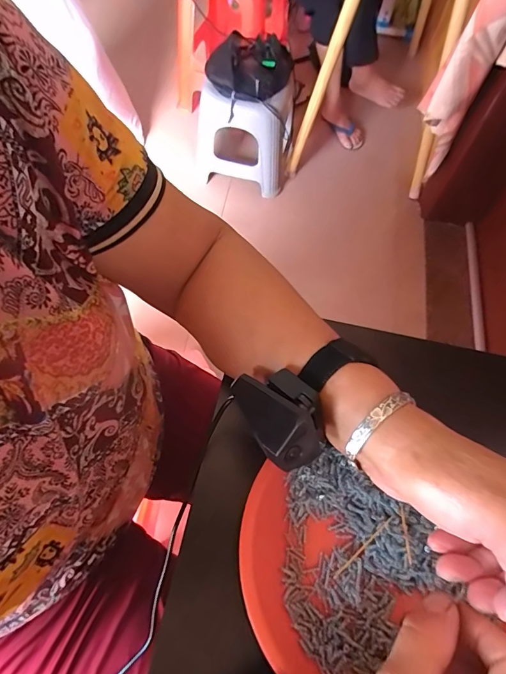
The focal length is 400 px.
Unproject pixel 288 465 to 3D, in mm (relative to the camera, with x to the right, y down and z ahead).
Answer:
(19, 71, 221)

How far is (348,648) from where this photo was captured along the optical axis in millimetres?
258

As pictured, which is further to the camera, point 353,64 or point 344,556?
point 353,64

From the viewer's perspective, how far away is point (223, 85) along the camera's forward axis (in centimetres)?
116.2

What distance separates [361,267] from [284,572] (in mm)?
1374

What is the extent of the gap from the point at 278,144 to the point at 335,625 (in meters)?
1.294

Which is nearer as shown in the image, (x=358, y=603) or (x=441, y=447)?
(x=441, y=447)

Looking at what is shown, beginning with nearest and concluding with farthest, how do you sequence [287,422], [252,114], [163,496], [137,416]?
[287,422]
[137,416]
[163,496]
[252,114]

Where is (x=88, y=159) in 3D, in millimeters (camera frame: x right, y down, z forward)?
(-93, -100, 226)

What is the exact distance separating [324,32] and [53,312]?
1.492 metres

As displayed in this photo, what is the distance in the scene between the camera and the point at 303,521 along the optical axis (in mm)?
295

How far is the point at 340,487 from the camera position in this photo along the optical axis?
296 millimetres

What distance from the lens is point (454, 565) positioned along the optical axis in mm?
232

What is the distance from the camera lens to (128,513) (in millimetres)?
428

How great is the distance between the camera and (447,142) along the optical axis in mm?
1174

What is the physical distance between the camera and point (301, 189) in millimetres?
1614

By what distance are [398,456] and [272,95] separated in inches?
47.81

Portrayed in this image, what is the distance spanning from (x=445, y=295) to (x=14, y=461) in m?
1.386

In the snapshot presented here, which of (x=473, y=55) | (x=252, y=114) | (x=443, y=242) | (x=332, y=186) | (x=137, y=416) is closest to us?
(x=137, y=416)

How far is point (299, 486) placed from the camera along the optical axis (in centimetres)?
29.6

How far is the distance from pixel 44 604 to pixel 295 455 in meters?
0.320

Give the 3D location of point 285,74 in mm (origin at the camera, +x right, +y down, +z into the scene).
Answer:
(95, -773, 1183)

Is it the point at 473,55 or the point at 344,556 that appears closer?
the point at 344,556
